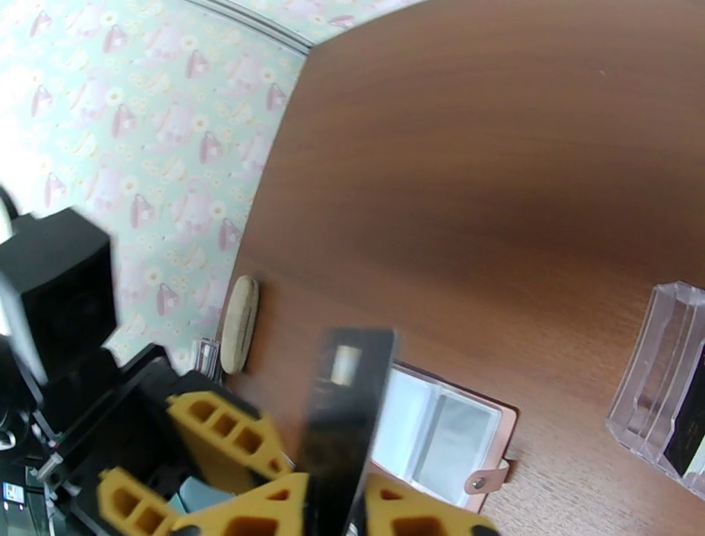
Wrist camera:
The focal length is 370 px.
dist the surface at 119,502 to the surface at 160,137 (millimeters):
685
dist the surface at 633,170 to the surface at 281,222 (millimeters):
502
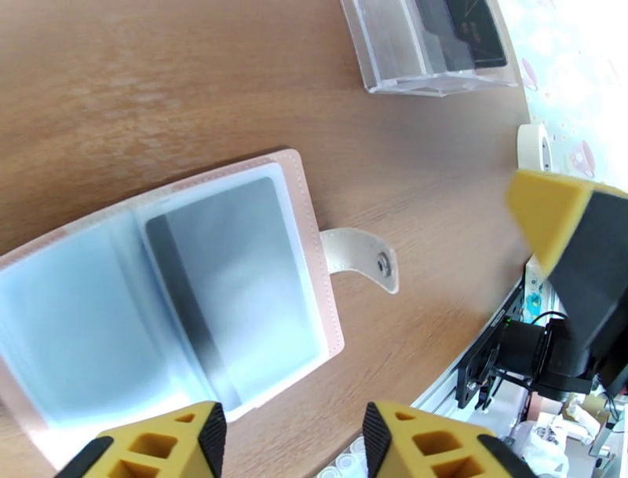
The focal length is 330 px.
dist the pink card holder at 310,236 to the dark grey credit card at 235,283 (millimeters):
42
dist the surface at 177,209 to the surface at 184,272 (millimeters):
21
